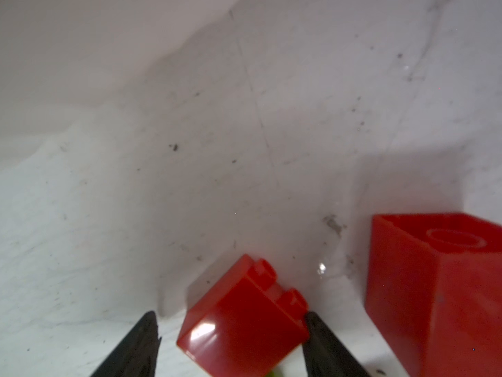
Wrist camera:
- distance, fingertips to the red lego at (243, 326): 15 mm.
